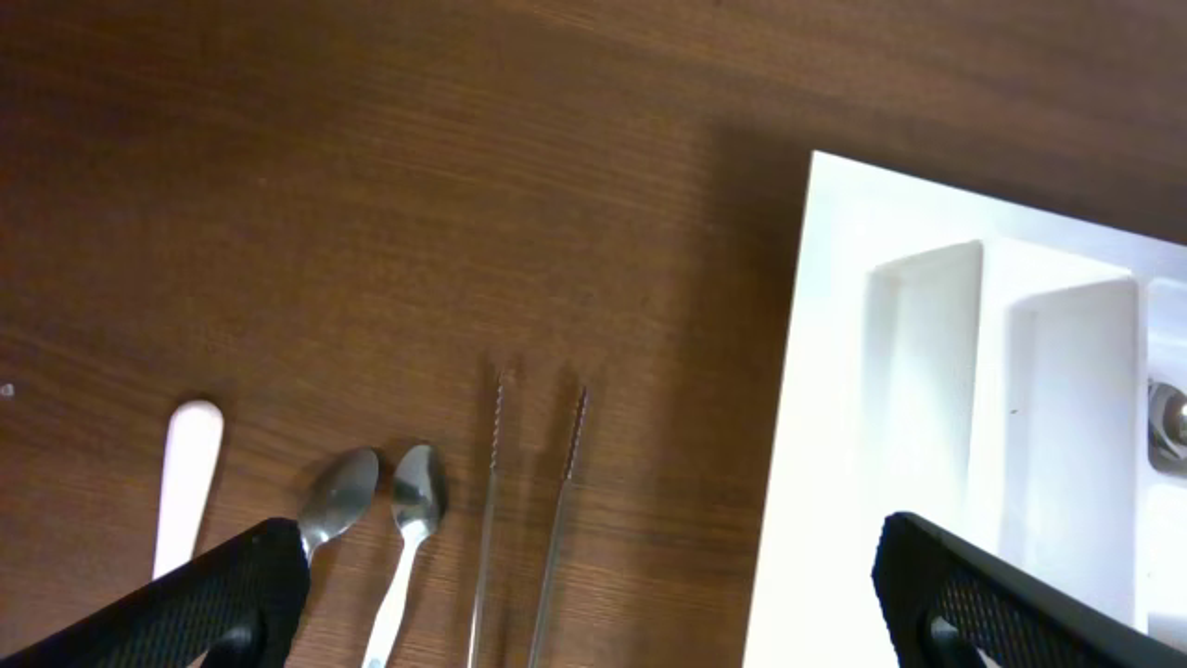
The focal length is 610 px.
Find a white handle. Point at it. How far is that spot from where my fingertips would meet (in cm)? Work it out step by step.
Where the fingertips would meet: at (589, 548), depth ≈ 9.5 cm
White handle: at (195, 423), depth ≈ 27.1 cm
Ahead = object depth − fingertip depth = 27.1 − 9.5 = 17.6 cm
Right of the fingertips ≈ -18.0 cm
Down from the fingertips ≈ 0.7 cm
Total distance = √(ahead² + right² + down²) = √(17.6² + (-18.0)² + 0.7²) = 25.2 cm
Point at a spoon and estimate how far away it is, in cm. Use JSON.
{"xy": [336, 507], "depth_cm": 26.4}
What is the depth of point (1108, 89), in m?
0.379
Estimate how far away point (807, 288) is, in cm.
26.7
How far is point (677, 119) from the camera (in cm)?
33.7
